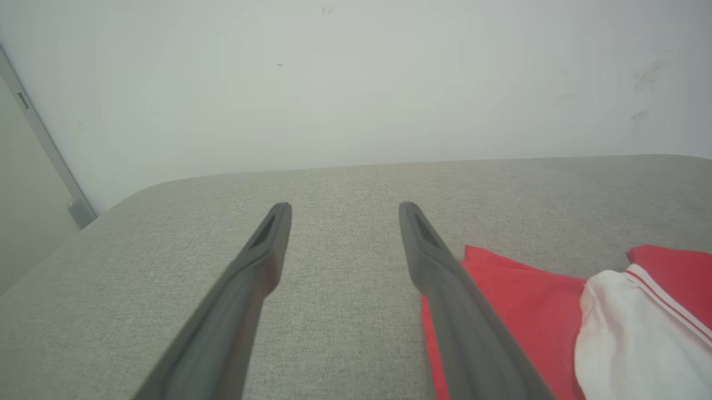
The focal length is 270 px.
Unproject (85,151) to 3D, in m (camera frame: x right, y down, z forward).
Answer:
(-0.681, -0.103, 0.663)

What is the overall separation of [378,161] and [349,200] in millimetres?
334

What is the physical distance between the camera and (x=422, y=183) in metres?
0.400

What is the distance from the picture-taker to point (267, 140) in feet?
2.147

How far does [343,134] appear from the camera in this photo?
0.649 meters

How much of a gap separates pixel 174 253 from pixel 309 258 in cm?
15.5

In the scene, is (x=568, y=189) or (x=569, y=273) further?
(x=568, y=189)

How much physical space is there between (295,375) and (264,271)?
15.2 centimetres

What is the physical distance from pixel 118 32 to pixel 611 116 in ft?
3.707

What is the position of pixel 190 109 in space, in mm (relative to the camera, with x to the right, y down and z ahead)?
(-375, -190, 616)

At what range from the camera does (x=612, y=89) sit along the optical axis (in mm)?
606

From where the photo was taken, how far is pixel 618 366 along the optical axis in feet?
0.487

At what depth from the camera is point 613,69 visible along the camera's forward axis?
23.01 inches

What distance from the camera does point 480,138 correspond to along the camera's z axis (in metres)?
0.661

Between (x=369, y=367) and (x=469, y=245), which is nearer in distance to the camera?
(x=369, y=367)

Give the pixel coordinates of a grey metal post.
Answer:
[44, 144]

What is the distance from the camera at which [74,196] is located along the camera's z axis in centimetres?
70.1

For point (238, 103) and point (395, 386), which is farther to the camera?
point (238, 103)

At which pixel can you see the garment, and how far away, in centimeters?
(517, 299), 20.5 centimeters
